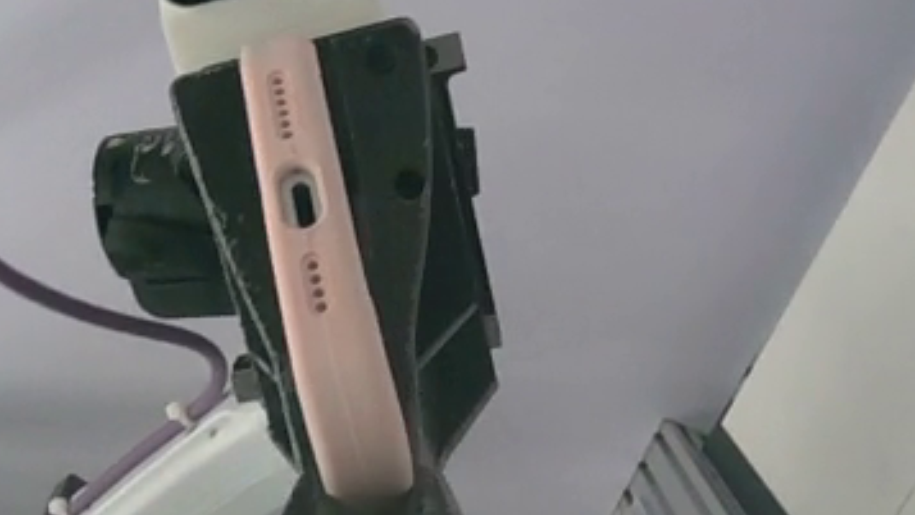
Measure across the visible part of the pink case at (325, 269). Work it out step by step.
True size ≈ 1.3 cm
Opposite edges: (275, 281), (360, 261)
Apparent size = sqrt((360 - 275)^2 + (281 - 261)^2) = 87 px
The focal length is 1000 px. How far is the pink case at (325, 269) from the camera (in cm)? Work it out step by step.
Distance = focal length * true size / apparent size = 1000 * 1.3 / 87 = 14.9 cm
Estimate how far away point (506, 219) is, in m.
0.762
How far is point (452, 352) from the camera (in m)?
0.272
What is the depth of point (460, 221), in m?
0.267
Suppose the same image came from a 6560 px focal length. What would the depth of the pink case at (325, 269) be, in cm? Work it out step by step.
Distance = focal length * true size / apparent size = 6560 * 1.3 / 87 = 98.0 cm
